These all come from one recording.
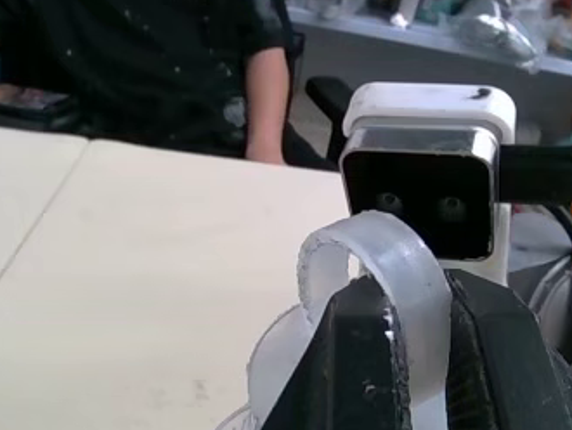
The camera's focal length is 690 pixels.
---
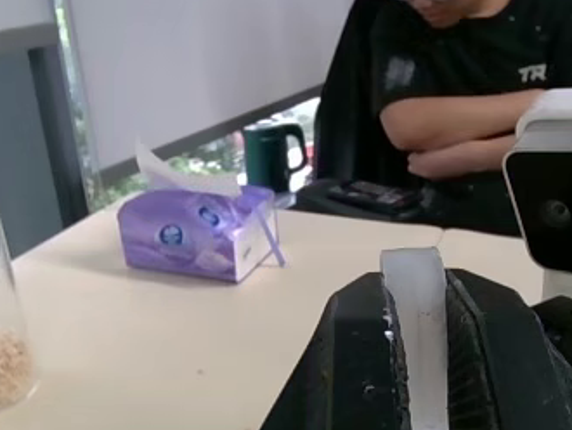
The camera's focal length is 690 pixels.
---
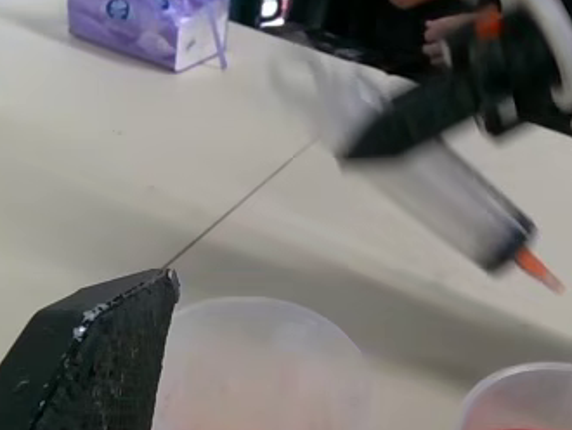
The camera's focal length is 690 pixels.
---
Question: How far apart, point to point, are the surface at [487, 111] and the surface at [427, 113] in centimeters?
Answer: 2.7 centimeters.

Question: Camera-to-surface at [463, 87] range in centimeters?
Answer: 28.9 centimeters.

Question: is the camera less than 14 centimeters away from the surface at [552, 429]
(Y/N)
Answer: N.

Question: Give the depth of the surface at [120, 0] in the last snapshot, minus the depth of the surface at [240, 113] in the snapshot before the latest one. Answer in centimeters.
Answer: -57.8 centimeters.

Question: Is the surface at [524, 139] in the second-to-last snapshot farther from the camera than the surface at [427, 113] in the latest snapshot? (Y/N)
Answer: N.

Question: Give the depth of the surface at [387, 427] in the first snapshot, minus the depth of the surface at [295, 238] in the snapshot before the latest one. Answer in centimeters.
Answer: -63.1 centimeters.

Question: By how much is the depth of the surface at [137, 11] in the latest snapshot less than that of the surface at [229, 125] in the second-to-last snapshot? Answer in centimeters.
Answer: 57.0 centimeters.

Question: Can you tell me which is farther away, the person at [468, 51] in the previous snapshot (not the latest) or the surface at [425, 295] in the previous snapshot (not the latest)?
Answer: The person at [468, 51] in the previous snapshot (not the latest).

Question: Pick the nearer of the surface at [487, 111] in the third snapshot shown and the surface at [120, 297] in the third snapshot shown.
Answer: The surface at [120, 297] in the third snapshot shown.

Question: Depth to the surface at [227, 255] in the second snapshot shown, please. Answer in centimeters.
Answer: 59.6 centimeters.

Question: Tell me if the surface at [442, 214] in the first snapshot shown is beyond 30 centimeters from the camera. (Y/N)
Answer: N.

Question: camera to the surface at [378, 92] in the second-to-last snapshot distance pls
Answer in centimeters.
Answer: 110.2 centimeters.

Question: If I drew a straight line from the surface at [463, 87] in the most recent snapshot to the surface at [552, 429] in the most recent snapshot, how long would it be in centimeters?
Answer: 14.5 centimeters.

